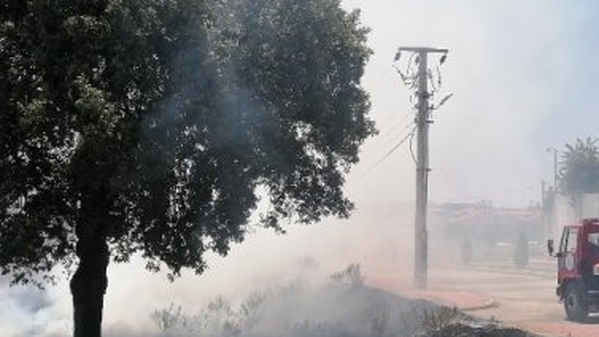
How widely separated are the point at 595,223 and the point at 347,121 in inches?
258

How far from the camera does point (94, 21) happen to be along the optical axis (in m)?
15.7

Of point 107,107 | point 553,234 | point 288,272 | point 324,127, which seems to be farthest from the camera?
point 553,234

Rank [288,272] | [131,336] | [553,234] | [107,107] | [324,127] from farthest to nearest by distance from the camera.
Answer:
[553,234], [288,272], [131,336], [324,127], [107,107]

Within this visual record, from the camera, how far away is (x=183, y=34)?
16.2 metres

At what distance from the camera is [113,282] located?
29.4 meters

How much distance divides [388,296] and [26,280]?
9.96 meters

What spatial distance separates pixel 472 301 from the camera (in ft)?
82.6

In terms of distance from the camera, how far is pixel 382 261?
136ft

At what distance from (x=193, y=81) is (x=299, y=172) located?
10.4 feet

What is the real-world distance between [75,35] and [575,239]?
11362 mm

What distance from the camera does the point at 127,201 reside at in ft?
57.8

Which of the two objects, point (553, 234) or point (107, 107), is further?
point (553, 234)

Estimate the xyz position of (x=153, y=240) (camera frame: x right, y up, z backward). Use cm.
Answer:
(-250, -123, -1827)

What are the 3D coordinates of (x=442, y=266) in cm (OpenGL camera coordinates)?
(619, -424, -4662)

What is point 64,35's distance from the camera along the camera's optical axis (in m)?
16.1

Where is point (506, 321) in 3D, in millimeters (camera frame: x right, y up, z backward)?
(3813, -2836, -19852)

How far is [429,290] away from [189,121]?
1459 cm

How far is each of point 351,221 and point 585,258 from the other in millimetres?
20825

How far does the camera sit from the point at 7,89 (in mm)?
16278

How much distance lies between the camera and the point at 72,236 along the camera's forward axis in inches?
768

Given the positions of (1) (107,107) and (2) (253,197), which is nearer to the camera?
(1) (107,107)

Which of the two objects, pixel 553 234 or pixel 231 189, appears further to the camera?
pixel 553 234
